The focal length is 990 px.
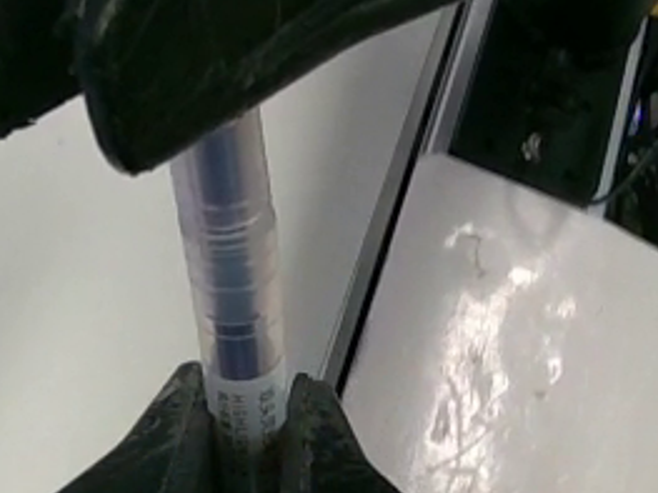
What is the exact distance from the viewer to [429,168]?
43.8 centimetres

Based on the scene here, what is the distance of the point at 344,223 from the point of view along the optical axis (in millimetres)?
427

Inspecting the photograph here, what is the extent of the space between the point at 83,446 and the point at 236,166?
0.963 ft

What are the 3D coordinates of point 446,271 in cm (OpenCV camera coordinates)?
(5.0, 1.1, 42.2)

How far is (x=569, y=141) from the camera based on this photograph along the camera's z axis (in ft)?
1.502

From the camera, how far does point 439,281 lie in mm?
420

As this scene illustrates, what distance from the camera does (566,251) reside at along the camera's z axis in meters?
0.439

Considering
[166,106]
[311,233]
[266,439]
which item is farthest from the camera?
[311,233]

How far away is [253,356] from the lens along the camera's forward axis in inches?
4.41

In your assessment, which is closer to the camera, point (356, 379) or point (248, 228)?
point (248, 228)

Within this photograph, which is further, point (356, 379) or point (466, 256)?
point (466, 256)

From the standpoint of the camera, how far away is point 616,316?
1.423ft

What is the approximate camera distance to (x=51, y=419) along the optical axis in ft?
1.212

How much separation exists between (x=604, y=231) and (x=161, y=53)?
39.0 centimetres

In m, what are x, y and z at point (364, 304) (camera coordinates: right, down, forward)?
(0.015, 0.025, 0.415)

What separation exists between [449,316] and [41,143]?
0.186 meters

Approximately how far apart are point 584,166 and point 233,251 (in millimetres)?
374

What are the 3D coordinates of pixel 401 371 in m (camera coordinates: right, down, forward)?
(0.029, 0.051, 0.401)

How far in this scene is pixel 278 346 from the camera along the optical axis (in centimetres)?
11.5

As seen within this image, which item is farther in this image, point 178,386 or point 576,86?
point 576,86

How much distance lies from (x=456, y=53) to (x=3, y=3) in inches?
15.80

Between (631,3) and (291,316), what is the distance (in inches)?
7.81

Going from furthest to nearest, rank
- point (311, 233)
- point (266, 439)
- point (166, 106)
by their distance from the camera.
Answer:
point (311, 233), point (266, 439), point (166, 106)
